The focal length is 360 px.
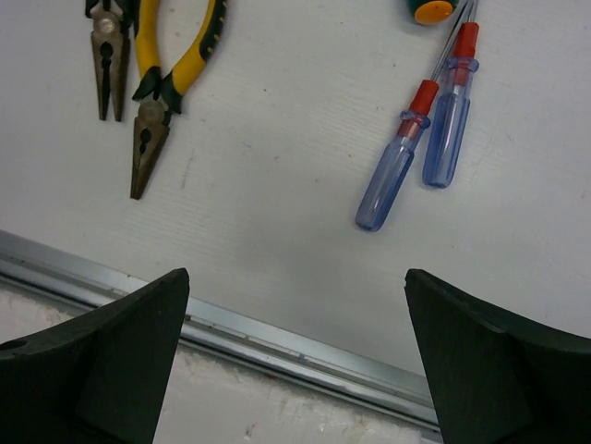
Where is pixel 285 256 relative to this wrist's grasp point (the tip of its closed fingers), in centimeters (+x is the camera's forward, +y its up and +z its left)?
(10.8, 0.1, 0.8)

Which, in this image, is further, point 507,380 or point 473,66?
point 473,66

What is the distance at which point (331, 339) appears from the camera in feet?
0.856

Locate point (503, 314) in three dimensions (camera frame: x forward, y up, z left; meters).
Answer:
(0.095, -0.024, -0.054)

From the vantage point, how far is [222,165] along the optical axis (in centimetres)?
25.2

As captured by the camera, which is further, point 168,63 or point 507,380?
point 168,63

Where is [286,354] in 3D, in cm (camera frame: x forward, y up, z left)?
(26.4, -9.5, 1.0)

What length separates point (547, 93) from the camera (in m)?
0.236

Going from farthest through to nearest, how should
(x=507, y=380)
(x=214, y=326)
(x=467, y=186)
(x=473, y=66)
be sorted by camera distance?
(x=214, y=326) > (x=467, y=186) > (x=473, y=66) > (x=507, y=380)

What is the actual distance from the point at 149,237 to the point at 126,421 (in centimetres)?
17.9

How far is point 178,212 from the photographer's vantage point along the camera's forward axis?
0.843 feet

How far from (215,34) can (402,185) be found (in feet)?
0.517

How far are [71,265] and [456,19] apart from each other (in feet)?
1.040

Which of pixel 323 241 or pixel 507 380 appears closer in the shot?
pixel 507 380

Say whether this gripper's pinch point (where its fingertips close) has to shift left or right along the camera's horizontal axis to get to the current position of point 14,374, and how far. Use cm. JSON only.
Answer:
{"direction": "left", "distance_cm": 4.6}

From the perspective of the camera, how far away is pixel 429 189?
0.246 meters

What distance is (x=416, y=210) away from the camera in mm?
248

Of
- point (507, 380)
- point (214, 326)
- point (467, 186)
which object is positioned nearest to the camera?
point (507, 380)

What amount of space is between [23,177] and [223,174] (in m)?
0.148

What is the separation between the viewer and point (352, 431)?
0.856 ft

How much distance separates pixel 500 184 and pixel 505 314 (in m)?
0.177

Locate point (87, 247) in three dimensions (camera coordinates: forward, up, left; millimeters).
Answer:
(263, -17, 156)

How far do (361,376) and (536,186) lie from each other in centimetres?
18.0

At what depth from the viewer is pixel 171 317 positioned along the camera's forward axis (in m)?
0.131

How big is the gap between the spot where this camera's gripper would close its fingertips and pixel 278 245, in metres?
0.108

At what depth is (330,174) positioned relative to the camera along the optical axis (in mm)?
249

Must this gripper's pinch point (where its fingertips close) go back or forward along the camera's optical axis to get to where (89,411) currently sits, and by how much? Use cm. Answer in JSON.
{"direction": "back", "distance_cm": 6.8}
